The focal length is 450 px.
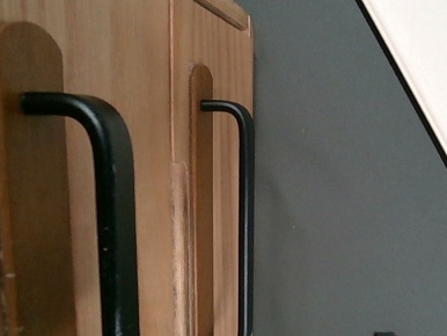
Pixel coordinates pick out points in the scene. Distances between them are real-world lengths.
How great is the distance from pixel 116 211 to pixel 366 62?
295 mm

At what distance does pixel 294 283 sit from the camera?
41.3 cm

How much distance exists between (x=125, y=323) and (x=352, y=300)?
0.990 feet

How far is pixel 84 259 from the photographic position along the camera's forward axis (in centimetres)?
17.4

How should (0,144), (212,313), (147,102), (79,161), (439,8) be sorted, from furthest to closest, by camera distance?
(439,8) → (212,313) → (147,102) → (79,161) → (0,144)

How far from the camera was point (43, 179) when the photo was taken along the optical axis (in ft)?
0.502

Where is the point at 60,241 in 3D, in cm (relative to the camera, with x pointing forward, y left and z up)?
(16.1, 5.7, -2.6)

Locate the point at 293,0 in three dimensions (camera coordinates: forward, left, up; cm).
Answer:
(38.5, -6.1, 14.4)

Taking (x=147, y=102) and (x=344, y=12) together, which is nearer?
(x=147, y=102)

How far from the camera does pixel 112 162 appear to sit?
0.453 ft

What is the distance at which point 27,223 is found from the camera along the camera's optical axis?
0.147 m

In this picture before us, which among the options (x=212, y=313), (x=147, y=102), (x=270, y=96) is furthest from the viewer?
(x=270, y=96)

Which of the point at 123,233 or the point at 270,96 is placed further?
the point at 270,96

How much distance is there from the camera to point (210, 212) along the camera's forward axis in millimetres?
303

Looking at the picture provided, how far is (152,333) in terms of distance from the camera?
23.8cm

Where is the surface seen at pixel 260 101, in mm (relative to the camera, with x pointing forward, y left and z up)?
(406, -34, 60)

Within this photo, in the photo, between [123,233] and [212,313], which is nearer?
[123,233]

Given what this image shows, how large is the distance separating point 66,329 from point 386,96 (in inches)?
12.01

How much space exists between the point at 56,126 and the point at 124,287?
60 mm

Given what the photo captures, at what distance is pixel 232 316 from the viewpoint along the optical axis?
0.347 metres

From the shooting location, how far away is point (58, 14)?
165 mm

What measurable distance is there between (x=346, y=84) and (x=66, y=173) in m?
0.278

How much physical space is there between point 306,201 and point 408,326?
0.145m
